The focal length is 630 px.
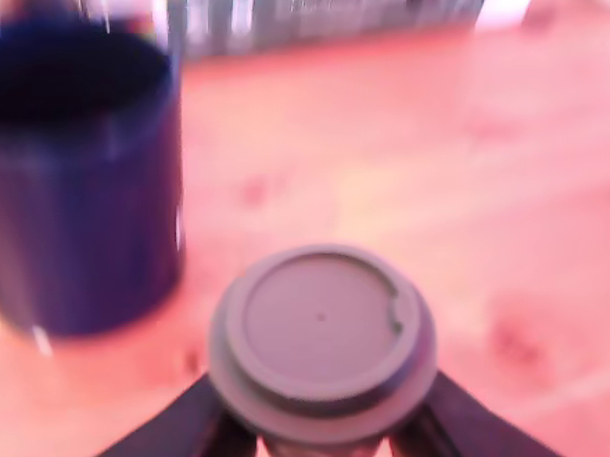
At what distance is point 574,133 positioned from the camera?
0.367 meters

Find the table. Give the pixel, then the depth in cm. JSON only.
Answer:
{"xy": [569, 226], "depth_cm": 31.3}

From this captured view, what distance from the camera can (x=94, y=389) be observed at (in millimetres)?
227

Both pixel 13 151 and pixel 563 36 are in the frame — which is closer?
pixel 13 151

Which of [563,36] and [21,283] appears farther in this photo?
[563,36]

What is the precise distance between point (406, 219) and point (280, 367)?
22.2cm

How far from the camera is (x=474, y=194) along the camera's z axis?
0.321 metres

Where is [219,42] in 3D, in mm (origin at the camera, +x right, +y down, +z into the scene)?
(-49, -108, 359)

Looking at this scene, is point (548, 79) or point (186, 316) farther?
point (548, 79)

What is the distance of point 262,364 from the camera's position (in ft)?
0.288

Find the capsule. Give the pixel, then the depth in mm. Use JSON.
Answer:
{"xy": [323, 349], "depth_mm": 92}

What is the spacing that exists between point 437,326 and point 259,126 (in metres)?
0.145

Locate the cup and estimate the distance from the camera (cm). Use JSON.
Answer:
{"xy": [56, 175], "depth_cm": 17.5}

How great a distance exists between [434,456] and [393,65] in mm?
333

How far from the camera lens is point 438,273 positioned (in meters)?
0.283

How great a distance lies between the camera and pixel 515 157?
1.134 ft

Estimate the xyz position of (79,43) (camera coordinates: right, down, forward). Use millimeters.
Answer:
(-82, -68, 226)

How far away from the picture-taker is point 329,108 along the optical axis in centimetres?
35.6

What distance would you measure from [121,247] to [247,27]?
19.6cm

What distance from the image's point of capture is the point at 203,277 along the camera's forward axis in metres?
0.267
